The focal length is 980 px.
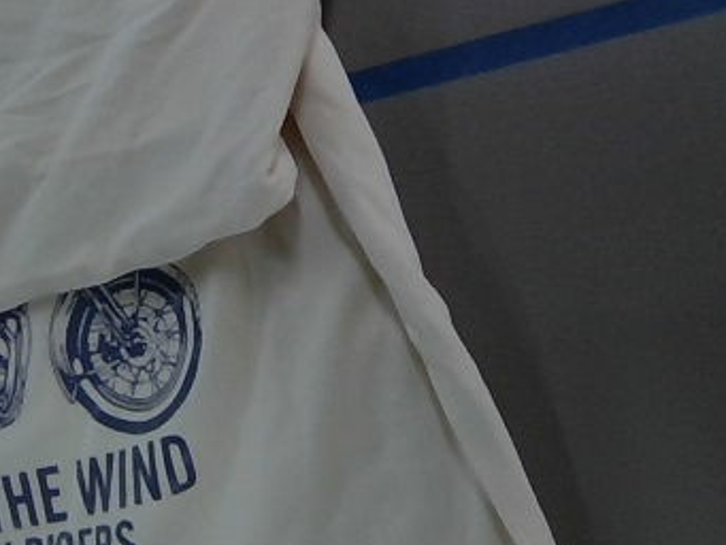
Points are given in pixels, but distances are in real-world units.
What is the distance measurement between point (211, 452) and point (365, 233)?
7.8 centimetres

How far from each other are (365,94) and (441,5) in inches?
1.34

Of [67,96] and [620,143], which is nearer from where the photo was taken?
[620,143]

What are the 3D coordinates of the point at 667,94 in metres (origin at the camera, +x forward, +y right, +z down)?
(0.274, 0.083, -0.049)

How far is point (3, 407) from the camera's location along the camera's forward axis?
11.87 inches

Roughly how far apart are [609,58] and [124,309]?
160mm

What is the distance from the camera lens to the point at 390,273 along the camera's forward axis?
0.28 metres

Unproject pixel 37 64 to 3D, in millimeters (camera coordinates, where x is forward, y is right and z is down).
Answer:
(302, -104, -66)

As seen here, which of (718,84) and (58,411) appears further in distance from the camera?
(58,411)

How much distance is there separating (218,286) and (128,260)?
0.091ft

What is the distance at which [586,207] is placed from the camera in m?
0.28

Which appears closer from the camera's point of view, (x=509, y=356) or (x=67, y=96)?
(x=509, y=356)

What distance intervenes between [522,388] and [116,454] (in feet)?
0.40

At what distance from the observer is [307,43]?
0.28 meters

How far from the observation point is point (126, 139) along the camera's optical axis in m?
0.29

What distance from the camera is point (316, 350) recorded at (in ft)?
0.95

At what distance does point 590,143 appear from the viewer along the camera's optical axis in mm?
277

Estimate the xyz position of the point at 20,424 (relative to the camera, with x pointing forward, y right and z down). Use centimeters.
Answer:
(30.1, -10.5, 4.7)

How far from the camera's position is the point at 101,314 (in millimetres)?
300

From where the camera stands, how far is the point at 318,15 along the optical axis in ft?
0.94

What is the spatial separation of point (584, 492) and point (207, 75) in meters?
0.16
